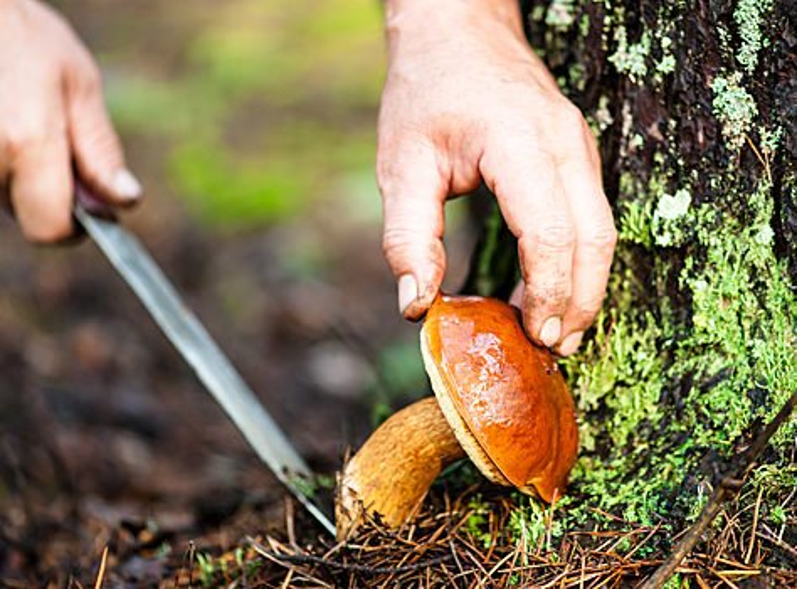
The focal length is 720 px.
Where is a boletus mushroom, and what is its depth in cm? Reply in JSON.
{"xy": [466, 418], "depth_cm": 24.6}
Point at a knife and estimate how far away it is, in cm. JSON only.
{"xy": [195, 347], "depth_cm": 35.4}
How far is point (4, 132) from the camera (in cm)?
35.9
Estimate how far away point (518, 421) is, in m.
0.248
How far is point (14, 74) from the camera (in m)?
0.360
